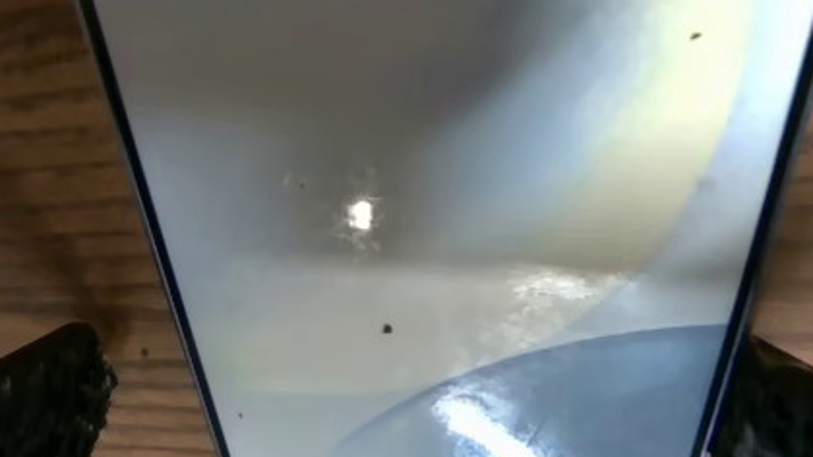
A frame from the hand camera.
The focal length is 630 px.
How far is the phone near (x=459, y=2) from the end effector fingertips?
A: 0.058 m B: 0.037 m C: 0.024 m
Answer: A
